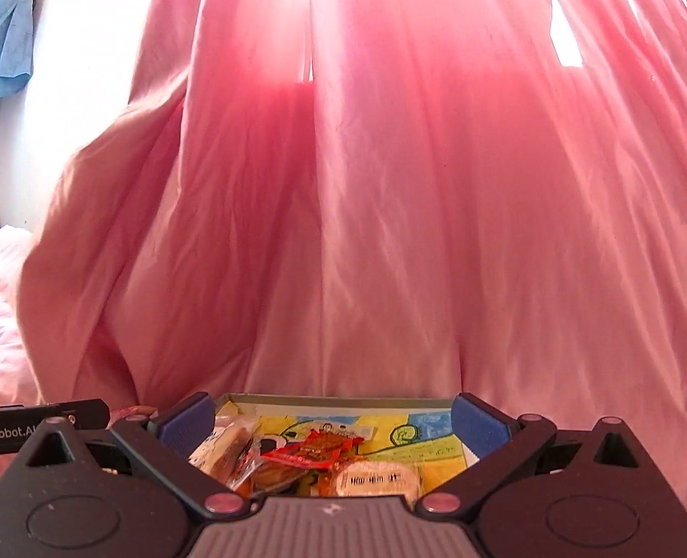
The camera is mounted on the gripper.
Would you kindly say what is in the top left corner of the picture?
It is a piece of light blue fabric.

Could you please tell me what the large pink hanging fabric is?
A curtain.

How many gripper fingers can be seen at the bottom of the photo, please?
Two gripper fingers.

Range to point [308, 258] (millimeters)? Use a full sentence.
Point [308, 258] is at a depth of 520 millimetres.

